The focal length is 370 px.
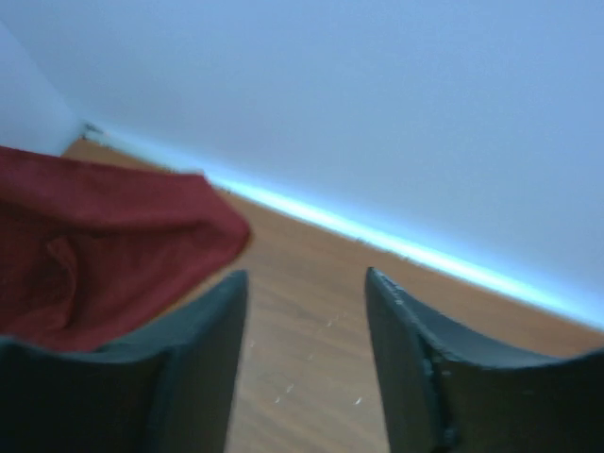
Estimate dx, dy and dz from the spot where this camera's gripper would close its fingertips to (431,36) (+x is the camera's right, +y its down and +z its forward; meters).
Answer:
(0.106, -0.186, 0.165)

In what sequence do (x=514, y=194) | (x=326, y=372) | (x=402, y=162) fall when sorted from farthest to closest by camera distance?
(x=326, y=372), (x=402, y=162), (x=514, y=194)

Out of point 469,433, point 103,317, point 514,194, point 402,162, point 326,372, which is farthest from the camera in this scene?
point 103,317

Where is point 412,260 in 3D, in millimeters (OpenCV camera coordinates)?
(162, 43, 584)

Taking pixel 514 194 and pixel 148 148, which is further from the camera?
pixel 148 148

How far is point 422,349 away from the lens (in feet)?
0.255

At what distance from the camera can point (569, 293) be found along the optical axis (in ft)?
1.678

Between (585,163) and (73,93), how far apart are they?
86.0 centimetres

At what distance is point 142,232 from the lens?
648 mm

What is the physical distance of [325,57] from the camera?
1.263 feet

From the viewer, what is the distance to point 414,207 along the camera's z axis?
0.521 m

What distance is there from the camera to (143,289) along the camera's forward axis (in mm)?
593

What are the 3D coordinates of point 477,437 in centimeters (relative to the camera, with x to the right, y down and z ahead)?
(2.7, 3.3, 5.9)

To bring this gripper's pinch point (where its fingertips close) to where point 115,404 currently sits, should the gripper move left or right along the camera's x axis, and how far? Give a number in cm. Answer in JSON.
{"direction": "left", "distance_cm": 2.7}

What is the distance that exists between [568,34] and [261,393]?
1.646 ft

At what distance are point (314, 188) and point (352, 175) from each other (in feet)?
0.306

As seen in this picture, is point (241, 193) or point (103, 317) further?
point (241, 193)

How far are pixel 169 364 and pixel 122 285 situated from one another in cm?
60.2

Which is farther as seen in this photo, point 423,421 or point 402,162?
point 402,162

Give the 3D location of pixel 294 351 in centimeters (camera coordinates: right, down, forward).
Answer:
(-2.1, 16.9, 52.8)

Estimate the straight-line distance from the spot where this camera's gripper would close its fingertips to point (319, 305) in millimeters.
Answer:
419

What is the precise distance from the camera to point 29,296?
60.1 centimetres

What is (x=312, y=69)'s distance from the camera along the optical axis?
0.406m

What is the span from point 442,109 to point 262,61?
0.692 ft

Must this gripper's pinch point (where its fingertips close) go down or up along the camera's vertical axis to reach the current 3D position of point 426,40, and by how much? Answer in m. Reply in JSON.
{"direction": "up", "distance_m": 0.185}

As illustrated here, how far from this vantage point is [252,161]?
627mm

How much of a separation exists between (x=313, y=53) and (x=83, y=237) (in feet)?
1.710
